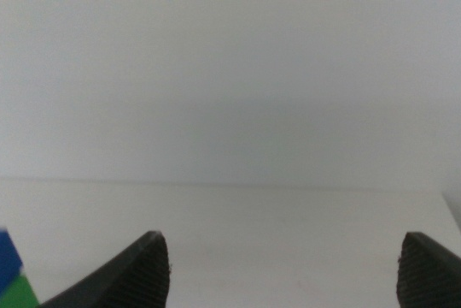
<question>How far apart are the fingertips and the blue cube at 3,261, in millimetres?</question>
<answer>337 millimetres</answer>
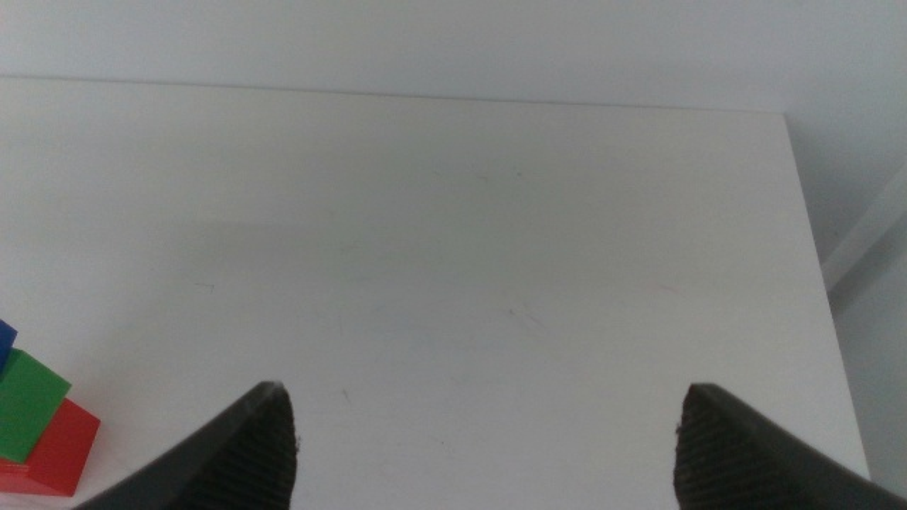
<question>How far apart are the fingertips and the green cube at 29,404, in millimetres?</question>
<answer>336 millimetres</answer>
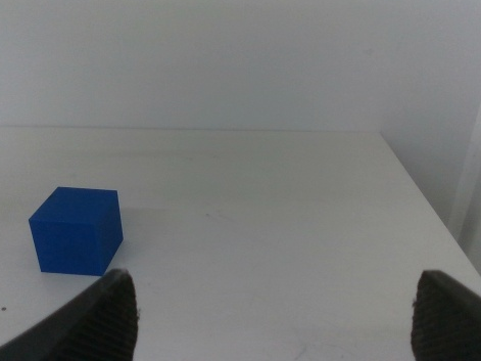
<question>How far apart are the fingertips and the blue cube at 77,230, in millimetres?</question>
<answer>269 millimetres</answer>
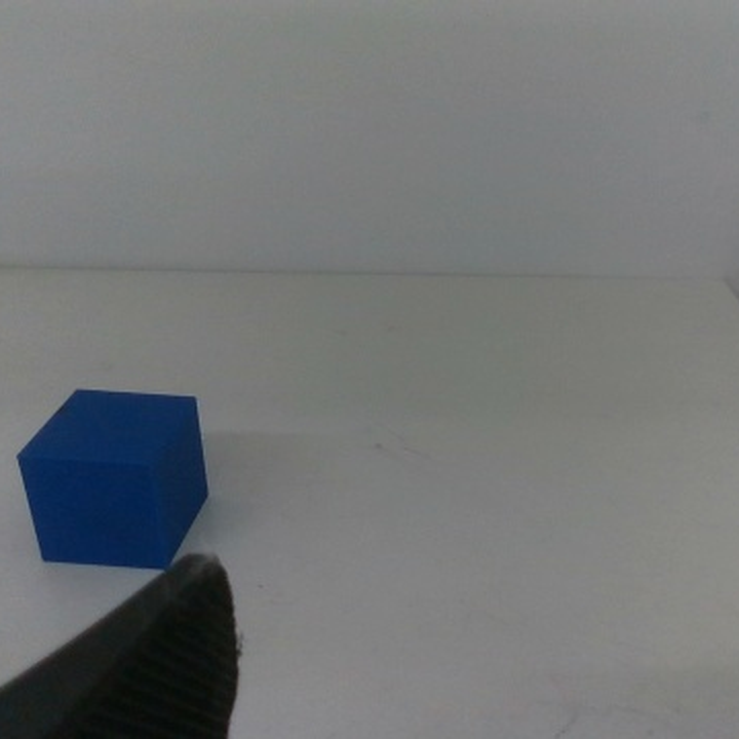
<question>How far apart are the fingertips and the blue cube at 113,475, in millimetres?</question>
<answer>268 millimetres</answer>
